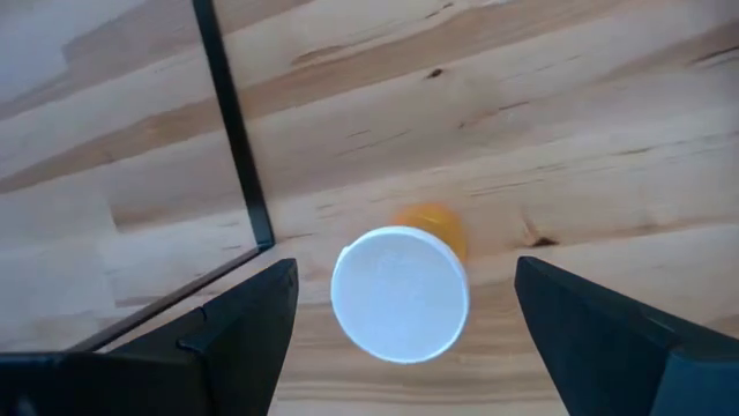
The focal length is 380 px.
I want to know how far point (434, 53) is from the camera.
Depth: 6.7 inches.
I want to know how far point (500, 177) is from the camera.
Depth: 6.8 inches.
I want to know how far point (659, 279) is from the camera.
Depth: 6.4 inches.
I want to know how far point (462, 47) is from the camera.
Depth: 6.6 inches.
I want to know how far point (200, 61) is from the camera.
Depth: 7.9 inches.
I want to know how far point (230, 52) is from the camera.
Depth: 7.7 inches.
